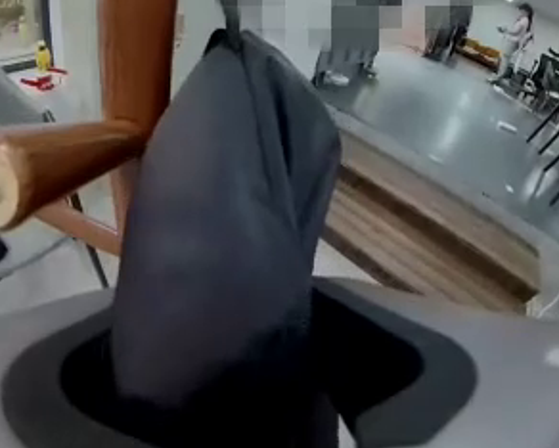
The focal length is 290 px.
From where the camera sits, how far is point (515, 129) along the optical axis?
248.5 centimetres

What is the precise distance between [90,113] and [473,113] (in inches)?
122.64

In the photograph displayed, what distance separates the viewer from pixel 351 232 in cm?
136.4

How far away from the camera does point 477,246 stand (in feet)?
4.28

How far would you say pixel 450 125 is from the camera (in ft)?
6.64

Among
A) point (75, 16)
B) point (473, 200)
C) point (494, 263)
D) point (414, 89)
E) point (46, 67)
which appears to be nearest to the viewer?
point (75, 16)

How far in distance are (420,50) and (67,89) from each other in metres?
5.20

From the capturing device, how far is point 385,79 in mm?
2455

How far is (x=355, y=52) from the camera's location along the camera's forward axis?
6.862 feet

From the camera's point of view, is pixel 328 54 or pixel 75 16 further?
pixel 328 54

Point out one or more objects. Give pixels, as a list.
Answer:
- backpack (228,211)

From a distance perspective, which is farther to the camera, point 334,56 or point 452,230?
point 334,56

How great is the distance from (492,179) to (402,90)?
1.20m

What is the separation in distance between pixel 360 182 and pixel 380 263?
44.8 centimetres

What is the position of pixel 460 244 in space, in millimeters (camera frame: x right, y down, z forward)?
(874, 133, 1344)

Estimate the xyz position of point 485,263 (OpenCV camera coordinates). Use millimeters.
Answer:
(980, 234, 1299)

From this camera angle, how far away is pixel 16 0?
74.1cm

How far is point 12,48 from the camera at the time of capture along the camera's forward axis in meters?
0.90
